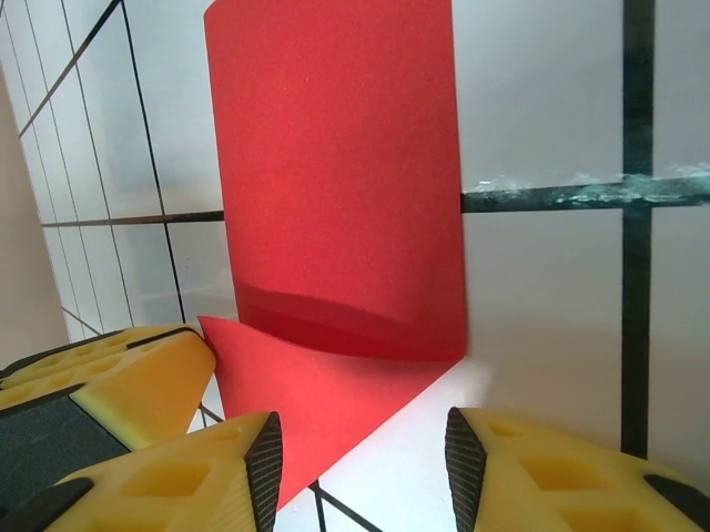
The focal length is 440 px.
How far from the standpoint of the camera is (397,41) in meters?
0.091

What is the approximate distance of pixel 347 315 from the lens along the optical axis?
0.120 meters

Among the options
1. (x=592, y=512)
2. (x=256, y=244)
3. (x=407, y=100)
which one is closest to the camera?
(x=592, y=512)

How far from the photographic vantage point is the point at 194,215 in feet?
0.607

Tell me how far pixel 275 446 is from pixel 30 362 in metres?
0.117

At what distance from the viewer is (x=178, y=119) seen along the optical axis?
0.578ft

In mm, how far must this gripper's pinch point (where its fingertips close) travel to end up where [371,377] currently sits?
23

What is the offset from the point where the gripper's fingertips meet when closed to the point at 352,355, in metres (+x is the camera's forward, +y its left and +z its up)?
(0.027, 0.003, 0.011)

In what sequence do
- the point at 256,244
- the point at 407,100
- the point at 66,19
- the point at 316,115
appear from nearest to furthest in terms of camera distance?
the point at 407,100, the point at 316,115, the point at 256,244, the point at 66,19

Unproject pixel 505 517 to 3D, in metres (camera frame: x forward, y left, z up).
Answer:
(0.063, -0.022, -0.036)

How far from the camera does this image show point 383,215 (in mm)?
104

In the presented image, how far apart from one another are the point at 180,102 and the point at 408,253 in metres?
0.125

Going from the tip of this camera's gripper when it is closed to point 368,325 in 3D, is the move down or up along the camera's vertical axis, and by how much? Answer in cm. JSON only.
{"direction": "up", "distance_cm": 2.0}

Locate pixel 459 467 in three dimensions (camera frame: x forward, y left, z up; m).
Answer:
(0.088, -0.021, -0.040)

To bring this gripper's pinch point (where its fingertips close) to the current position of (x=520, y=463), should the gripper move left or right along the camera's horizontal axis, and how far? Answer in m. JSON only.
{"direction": "right", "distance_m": 0.023}

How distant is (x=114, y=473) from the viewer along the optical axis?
0.065 metres

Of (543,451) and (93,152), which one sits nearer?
(543,451)

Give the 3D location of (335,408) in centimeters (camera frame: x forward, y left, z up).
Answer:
(12.8, 0.6, -4.0)

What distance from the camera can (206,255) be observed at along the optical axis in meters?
0.184

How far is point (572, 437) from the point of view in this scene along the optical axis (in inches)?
2.90

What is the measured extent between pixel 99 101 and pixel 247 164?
0.541ft

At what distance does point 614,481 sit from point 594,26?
2.62 inches

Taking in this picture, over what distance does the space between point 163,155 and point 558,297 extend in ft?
0.584

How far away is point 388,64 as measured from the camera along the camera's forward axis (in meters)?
0.094

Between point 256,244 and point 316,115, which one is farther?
point 256,244

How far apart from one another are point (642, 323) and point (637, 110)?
32mm
